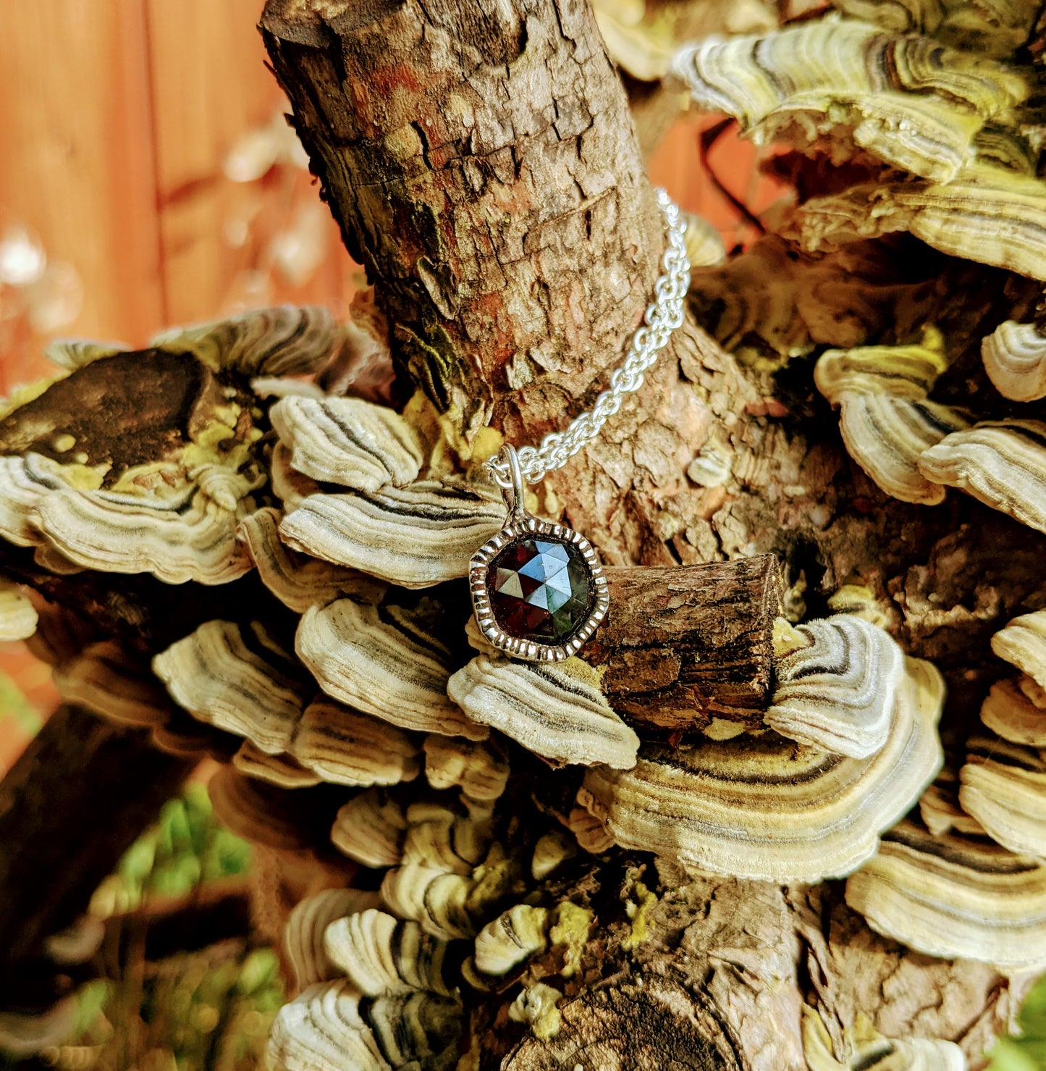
In the actual world, the mushroom cap at 775,797 is how far from the silver chain at 627,371? No need to be exact. Say it as you would aloud.
=> four centimetres
Actual length of the mushroom cap at 775,797, please. No need to be exact. Say it as you would aloud.
=> three centimetres
